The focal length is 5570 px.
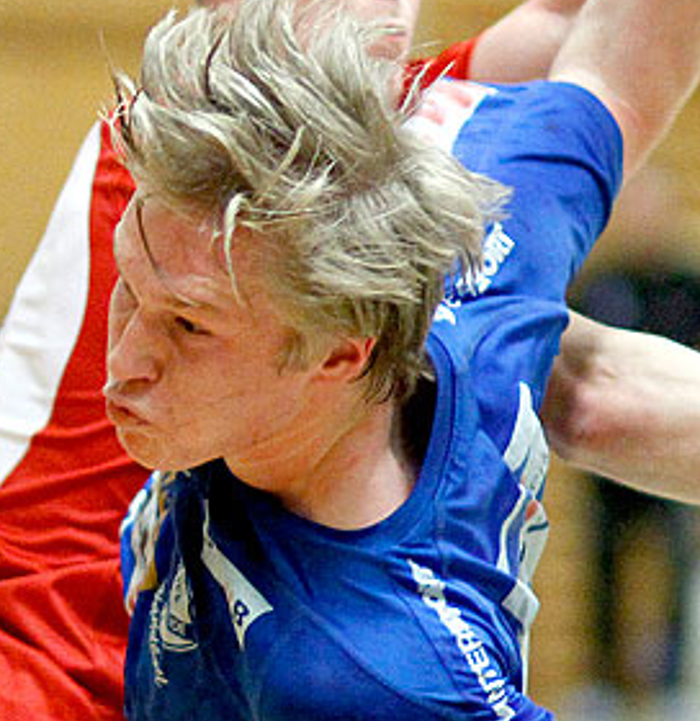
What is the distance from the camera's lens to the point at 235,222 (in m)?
4.25

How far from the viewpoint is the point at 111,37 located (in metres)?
21.9

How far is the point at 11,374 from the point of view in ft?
16.9

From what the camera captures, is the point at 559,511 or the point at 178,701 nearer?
the point at 178,701

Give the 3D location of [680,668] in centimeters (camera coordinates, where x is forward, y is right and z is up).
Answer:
(2187, 130, -121)

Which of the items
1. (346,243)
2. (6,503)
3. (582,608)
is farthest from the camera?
(582,608)

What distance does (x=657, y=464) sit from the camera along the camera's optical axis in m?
5.02

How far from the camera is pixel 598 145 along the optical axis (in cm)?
506

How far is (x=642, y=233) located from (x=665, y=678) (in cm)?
181

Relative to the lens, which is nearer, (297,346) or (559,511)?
(297,346)

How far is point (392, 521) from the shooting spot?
4401mm

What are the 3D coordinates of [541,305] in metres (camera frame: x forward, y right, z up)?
(4.80, 0.17, 0.05)

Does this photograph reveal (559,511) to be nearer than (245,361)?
No

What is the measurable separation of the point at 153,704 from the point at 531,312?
1.57ft

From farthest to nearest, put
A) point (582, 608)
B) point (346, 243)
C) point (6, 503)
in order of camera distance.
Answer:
point (582, 608)
point (6, 503)
point (346, 243)

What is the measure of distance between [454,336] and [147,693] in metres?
0.39

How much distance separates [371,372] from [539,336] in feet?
1.28

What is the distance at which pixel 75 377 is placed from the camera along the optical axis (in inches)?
199

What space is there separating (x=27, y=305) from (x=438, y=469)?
2.73 ft

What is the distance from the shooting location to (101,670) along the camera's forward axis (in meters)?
4.94

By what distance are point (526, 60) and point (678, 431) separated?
0.59 m

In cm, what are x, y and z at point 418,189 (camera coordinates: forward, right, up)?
(439, 5, 13)

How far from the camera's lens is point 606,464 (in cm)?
508
